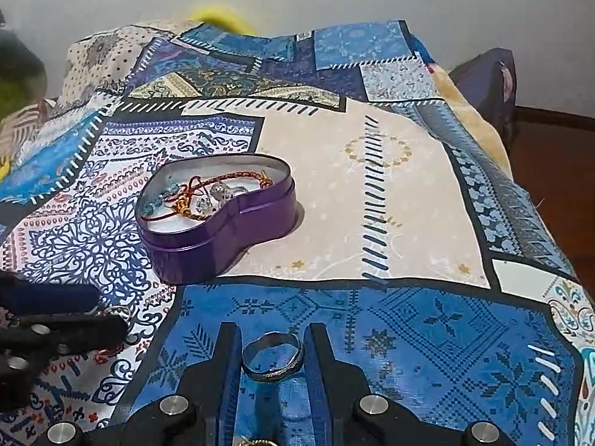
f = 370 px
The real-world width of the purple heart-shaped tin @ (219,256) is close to 93mm.
